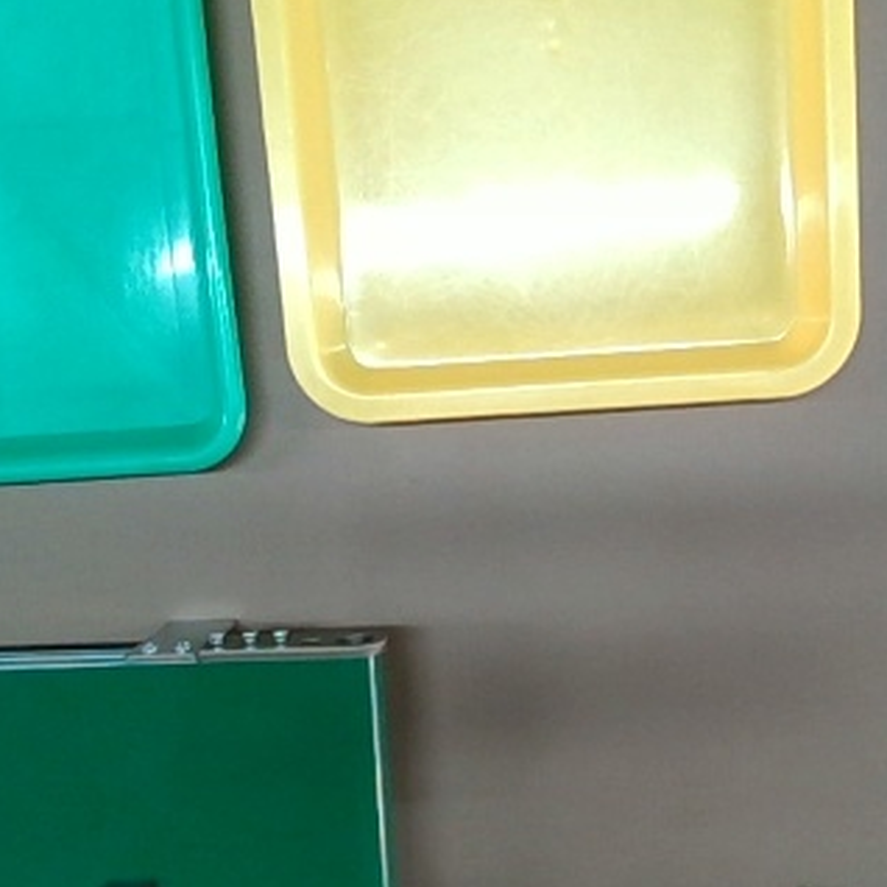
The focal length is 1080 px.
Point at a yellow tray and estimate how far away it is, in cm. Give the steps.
Location: (548, 241)
Edge pixels: (267, 138), (855, 122)
Size in pixels = sqrt((855 - 267)^2 + (138 - 122)^2) = 588 px
True size ≈ 26.5 cm
Depth = focal length * true size / size in pixels = 1080 * 26.5 / 588 = 48.7 cm
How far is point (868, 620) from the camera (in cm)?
54.7
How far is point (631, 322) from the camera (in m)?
0.52
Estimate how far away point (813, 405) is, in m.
0.53
